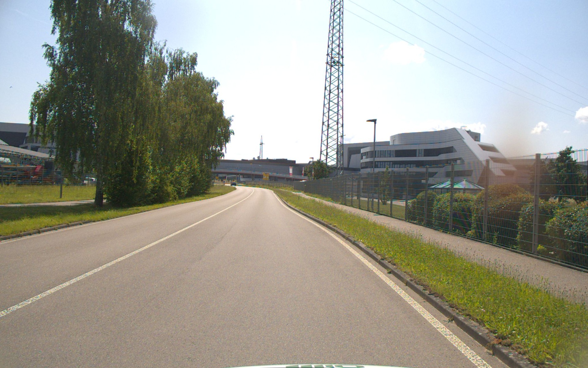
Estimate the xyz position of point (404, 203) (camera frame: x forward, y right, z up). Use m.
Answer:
(21.08, 4.50, -0.91)

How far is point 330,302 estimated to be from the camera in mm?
6451

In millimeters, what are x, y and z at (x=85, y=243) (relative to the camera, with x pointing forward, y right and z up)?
(12425, -5367, -1498)

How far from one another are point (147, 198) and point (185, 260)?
81.2ft

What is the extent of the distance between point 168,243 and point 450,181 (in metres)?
8.89

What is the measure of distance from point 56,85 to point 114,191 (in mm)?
6528

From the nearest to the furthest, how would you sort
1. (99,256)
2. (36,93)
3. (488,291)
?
(488,291), (99,256), (36,93)

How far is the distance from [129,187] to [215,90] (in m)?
41.4

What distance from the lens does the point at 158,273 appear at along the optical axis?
8398mm

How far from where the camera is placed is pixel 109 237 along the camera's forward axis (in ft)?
45.0

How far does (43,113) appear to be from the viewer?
1053 inches

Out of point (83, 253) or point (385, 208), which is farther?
point (385, 208)

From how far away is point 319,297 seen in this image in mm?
6692

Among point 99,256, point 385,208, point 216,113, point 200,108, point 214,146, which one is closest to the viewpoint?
point 99,256

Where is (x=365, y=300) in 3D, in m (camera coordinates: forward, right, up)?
(6.50, 0.88, -1.50)

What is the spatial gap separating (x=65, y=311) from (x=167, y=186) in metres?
30.4

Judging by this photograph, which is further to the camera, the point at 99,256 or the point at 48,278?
the point at 99,256

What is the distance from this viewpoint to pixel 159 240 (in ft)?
43.8

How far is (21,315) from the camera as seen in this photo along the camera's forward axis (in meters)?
5.82

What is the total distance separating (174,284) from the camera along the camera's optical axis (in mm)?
7524

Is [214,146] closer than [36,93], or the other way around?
[36,93]

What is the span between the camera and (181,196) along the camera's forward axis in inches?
1610

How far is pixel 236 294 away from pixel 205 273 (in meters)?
1.77
